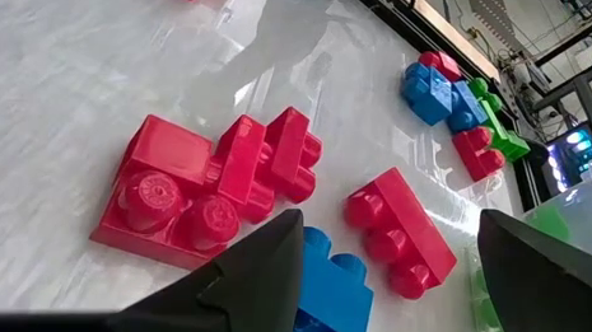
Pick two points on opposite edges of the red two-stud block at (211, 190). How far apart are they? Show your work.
Real span ≈ 8.5 cm
Endpoints: (121, 162), (271, 210)
Apparent span = √((271 − 121)² + (210 − 162)²) = 157 px
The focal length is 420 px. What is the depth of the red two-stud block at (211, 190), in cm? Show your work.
Distance from the camera = focal length × real span ÷ apparent span = 420 × 8.5 ÷ 157 = 22.7 cm
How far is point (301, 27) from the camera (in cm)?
42.0
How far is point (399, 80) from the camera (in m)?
0.507
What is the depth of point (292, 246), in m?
0.087
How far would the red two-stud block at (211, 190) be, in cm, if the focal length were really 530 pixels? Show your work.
Distance from the camera = focal length × real span ÷ apparent span = 530 × 8.5 ÷ 157 = 28.7 cm
